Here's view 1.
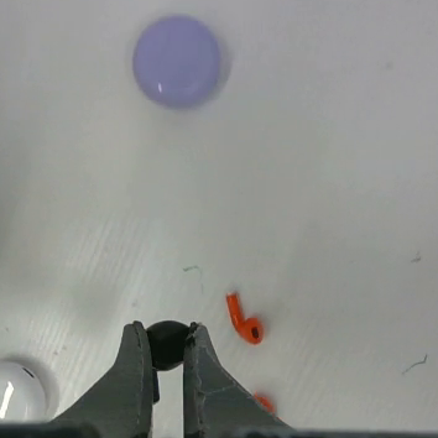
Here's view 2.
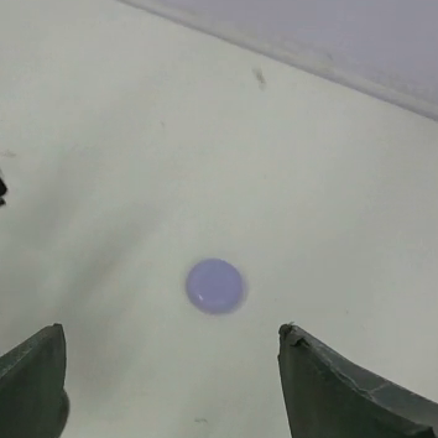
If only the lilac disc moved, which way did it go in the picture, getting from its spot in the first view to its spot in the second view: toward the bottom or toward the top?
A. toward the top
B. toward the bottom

B. toward the bottom

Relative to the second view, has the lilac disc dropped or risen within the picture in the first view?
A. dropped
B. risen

B. risen

